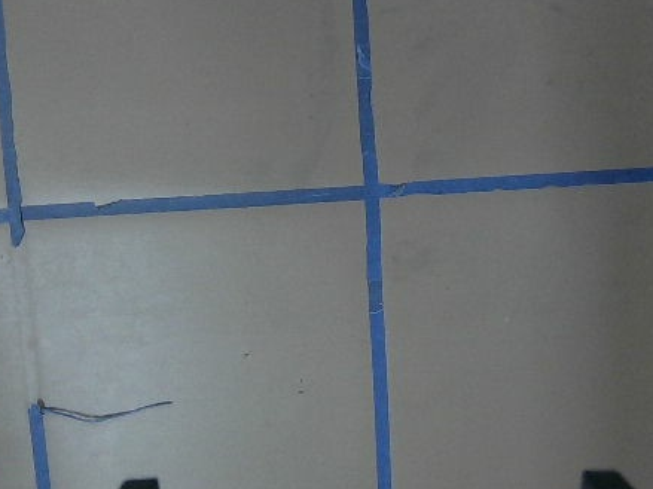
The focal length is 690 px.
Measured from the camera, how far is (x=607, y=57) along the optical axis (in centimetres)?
46.8

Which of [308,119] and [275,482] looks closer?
[308,119]

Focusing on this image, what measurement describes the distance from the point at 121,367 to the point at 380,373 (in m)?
0.18

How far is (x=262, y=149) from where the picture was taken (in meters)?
0.47

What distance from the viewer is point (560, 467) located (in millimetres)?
503

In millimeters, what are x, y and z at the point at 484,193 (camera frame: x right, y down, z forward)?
(108, -35, 478)

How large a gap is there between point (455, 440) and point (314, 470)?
0.10m

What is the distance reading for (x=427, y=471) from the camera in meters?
0.50

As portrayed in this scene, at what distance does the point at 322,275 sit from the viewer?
0.48 meters

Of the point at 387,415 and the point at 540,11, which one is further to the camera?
the point at 387,415

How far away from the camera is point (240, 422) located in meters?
0.49

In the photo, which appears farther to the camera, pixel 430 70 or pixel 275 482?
pixel 275 482

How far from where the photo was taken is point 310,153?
1.550ft

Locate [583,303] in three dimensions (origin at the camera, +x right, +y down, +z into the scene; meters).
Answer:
(0.180, 0.042, 0.489)

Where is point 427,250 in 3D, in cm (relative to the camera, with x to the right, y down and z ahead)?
(7.0, 0.4, 48.2)

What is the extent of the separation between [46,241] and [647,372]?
0.43 metres

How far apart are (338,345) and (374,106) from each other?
168 millimetres

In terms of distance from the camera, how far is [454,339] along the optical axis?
49.0 cm

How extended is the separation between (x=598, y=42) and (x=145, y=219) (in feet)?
1.08

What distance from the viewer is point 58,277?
47.9cm

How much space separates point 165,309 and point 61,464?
138mm
